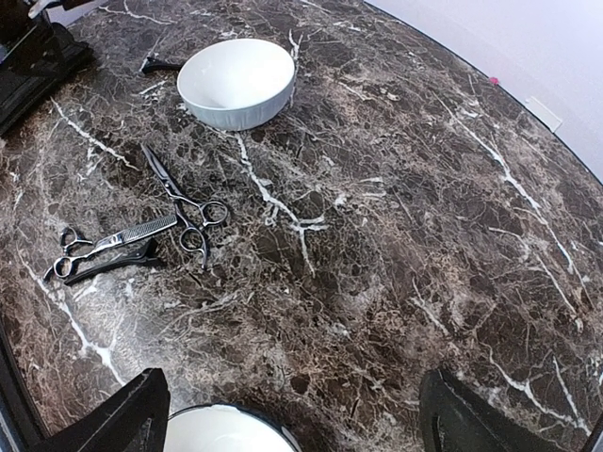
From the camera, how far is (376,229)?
293 millimetres

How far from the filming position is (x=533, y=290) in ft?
0.862

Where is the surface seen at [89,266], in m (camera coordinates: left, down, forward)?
(0.205, 0.039, 0.280)

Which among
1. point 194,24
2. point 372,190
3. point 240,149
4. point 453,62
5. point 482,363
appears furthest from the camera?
point 194,24

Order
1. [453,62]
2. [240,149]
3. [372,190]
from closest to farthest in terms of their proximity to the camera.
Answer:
[372,190] < [240,149] < [453,62]

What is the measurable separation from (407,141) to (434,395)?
0.301m

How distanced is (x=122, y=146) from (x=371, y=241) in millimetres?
300

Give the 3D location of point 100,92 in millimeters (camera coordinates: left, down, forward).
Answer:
(280, -195, 385)

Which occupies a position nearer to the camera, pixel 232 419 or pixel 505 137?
pixel 232 419

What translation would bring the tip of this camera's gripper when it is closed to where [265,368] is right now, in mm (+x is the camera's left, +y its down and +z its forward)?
(23, 63, 151)

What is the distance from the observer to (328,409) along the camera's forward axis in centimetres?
23.1

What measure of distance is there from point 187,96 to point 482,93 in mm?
382

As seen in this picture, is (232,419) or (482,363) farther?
(482,363)

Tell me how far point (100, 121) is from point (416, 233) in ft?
1.331

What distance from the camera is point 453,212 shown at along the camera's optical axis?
0.981 ft

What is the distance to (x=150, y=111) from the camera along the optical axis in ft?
1.184

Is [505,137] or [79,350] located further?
[505,137]

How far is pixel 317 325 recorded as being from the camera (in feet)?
0.851

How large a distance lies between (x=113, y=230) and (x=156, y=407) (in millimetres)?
260

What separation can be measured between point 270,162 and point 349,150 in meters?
0.083

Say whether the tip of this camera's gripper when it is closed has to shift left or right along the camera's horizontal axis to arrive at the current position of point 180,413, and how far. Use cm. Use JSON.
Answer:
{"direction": "left", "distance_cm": 7.2}

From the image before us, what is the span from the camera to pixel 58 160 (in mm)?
337

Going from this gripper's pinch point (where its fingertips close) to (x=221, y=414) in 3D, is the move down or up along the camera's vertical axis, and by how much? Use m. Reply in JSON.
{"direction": "down", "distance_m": 0.066}

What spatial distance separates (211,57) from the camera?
31.5 centimetres

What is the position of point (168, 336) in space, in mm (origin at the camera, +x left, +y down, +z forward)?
(108, 95, 255)

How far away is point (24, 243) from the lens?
0.291m

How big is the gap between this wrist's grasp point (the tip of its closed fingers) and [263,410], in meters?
0.169
